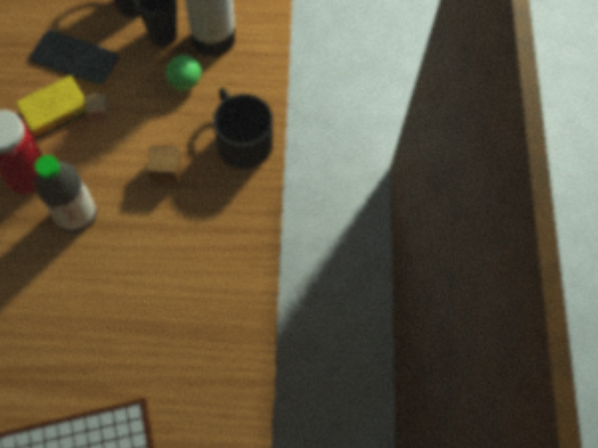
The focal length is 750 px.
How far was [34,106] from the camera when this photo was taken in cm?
118.3

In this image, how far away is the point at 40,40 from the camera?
1258 millimetres

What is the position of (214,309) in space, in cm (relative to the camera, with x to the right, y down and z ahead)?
(-12.5, 12.5, 108.8)

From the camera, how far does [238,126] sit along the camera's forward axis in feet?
3.957

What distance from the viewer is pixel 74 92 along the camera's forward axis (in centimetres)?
119.5

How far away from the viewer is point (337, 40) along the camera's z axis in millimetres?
2089

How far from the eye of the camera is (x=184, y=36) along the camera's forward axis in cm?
127.9

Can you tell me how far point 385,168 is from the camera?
193.3cm

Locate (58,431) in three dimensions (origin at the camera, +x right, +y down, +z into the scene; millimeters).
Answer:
(-325, 280, 1000)

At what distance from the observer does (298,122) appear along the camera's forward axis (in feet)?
6.497

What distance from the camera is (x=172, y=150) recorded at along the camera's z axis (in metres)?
1.139

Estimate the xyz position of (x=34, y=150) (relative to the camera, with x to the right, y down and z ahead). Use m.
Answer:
(-0.392, -0.110, 1.087)

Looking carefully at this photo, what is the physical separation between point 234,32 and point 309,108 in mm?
759
